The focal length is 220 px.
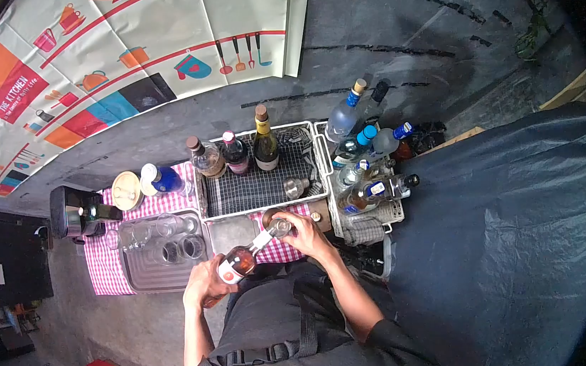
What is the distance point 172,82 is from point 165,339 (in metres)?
1.88

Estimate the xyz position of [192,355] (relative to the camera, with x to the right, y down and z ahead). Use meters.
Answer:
(-0.212, 0.376, 0.327)

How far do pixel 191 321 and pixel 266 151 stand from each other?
0.47 meters

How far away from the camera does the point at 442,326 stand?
0.49m

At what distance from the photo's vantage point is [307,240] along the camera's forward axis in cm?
47.8

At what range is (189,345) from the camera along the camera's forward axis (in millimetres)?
340

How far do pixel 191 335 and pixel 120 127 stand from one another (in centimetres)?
54.9

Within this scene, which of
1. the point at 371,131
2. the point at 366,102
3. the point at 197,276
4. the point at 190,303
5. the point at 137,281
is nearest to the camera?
the point at 190,303

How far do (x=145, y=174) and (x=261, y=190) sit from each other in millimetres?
378

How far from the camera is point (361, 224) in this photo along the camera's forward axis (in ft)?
2.18

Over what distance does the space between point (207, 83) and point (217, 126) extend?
0.749ft

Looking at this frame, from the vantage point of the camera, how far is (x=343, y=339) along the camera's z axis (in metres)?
0.26

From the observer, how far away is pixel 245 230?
694 mm

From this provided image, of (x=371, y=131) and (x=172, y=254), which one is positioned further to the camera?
(x=172, y=254)

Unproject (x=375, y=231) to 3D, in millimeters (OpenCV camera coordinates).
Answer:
(262, 151, 645)

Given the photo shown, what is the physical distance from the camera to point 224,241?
0.68 meters

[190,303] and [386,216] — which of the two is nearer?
[190,303]

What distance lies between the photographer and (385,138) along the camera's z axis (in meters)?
0.56

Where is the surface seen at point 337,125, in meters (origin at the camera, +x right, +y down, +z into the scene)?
(0.126, -0.162, 0.598)

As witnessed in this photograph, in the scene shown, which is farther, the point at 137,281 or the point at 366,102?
the point at 137,281

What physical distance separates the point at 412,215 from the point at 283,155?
1.748 ft

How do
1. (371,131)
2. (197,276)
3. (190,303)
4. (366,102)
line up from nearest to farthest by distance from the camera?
(190,303) → (197,276) → (371,131) → (366,102)

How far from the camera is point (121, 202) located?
670 mm
